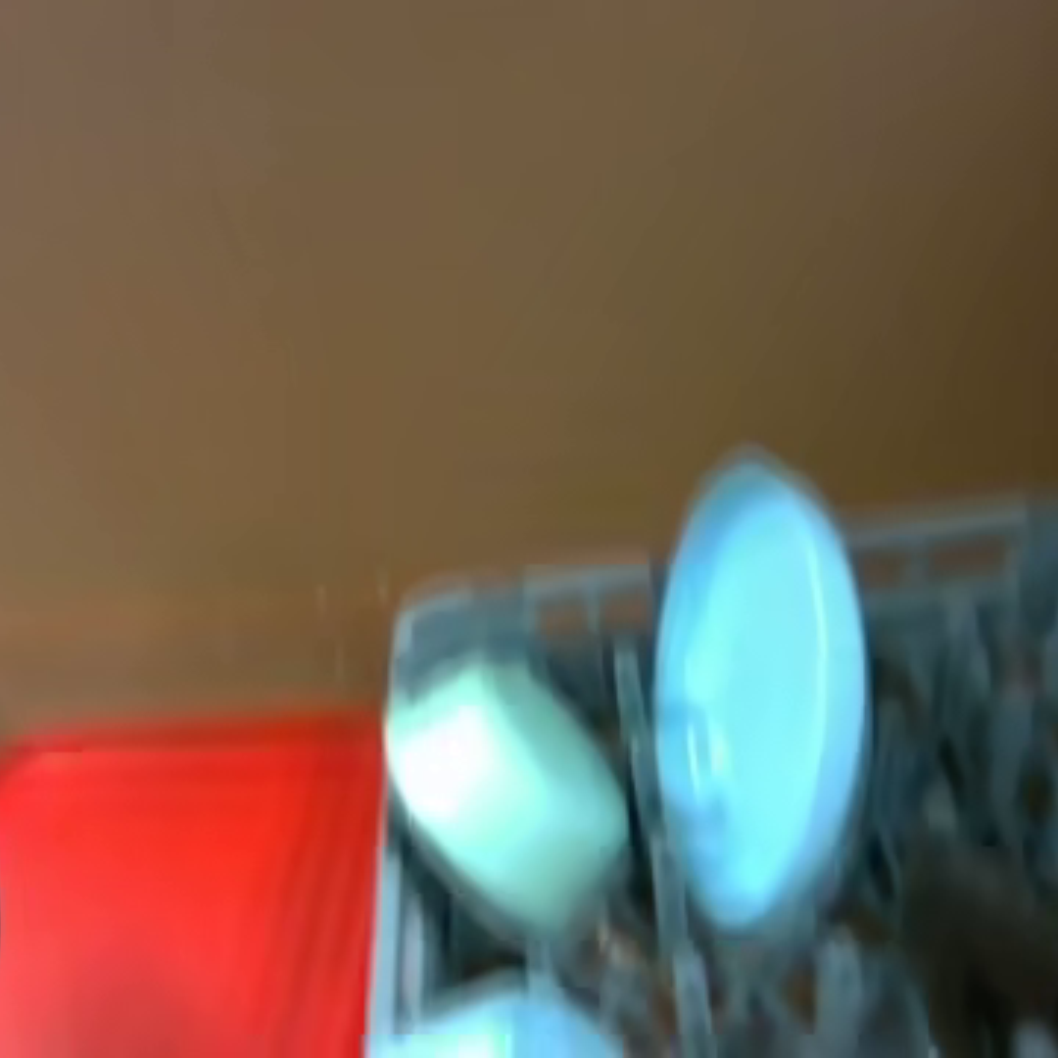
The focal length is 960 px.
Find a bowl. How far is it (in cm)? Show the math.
Location: (504, 780)
Edge pixels: (429, 686), (591, 903)
Apparent size = √((591 - 429)² + (903 - 686)²) = 271 px
Actual size ≈ 11.0 cm
Distance from the camera = focal length · actual size / apparent size = 960 · 11.0 / 271 = 39.0 cm
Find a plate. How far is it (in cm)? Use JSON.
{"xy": [759, 721], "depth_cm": 41.7}
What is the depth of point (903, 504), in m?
0.606
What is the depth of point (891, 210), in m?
0.512
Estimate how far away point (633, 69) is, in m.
0.487
